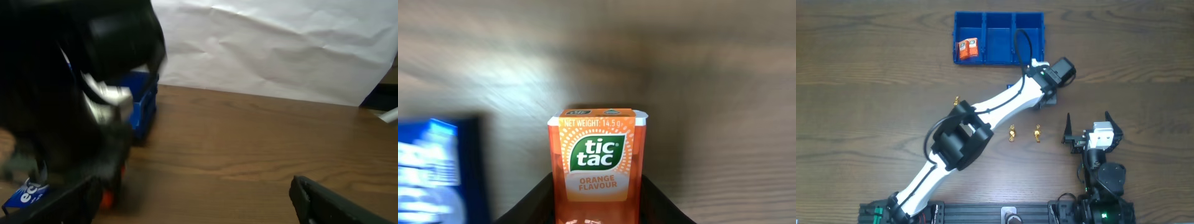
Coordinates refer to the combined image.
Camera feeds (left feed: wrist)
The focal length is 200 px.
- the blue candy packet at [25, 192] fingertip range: 25.2 cm.
